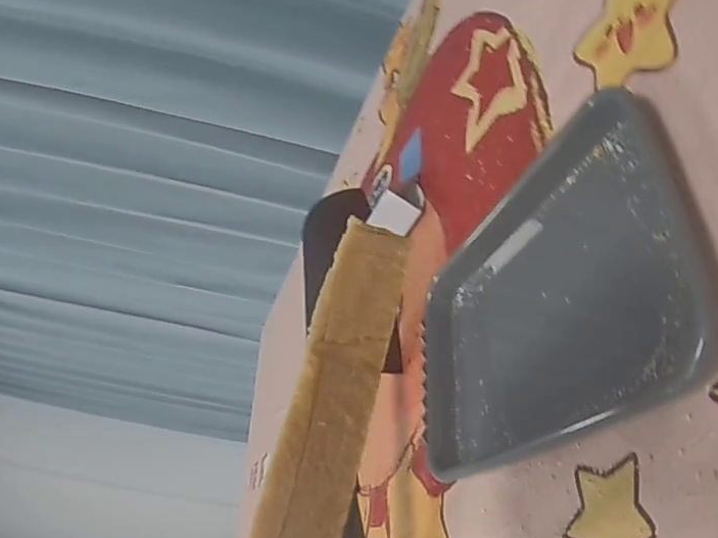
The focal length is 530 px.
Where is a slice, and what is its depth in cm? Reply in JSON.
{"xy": [328, 421], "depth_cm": 8.4}
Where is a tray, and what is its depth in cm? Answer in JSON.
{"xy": [572, 292], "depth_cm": 17.6}
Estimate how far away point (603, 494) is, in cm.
14.3
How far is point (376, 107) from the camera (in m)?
0.503
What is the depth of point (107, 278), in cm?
196.9
